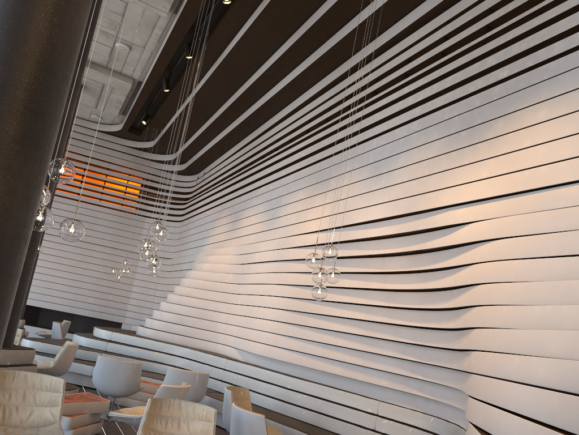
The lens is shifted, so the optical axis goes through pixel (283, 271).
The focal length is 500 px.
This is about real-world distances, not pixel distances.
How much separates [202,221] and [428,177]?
7.74m

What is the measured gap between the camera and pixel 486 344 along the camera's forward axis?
12.4 feet

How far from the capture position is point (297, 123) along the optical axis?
8325 mm

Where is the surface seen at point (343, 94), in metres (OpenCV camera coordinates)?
(0.85, -2.50, 7.07)

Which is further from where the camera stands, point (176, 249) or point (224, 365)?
point (176, 249)

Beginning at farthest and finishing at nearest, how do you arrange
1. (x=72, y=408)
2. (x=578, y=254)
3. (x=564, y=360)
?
(x=72, y=408), (x=578, y=254), (x=564, y=360)

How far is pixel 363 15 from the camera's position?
20.3 feet

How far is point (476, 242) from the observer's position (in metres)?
4.23

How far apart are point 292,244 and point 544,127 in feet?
13.0

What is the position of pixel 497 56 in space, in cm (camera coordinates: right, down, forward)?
(190, -190, 442)

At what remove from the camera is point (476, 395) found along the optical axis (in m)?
3.71

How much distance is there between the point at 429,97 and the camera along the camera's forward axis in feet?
17.1

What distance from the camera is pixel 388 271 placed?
18.0ft

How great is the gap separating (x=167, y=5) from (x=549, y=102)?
6.08 metres

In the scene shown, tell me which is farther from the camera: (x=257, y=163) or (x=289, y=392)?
(x=257, y=163)

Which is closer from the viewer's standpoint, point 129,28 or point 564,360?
point 564,360

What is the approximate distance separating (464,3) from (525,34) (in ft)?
3.80

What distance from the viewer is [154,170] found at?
14.4 m

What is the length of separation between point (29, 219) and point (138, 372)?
4.76 meters

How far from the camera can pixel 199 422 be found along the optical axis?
4065 millimetres

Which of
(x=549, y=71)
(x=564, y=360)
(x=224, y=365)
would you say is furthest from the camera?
(x=224, y=365)

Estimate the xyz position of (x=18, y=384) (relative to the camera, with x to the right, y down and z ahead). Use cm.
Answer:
(-211, 90, 397)

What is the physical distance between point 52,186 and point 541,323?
535 cm
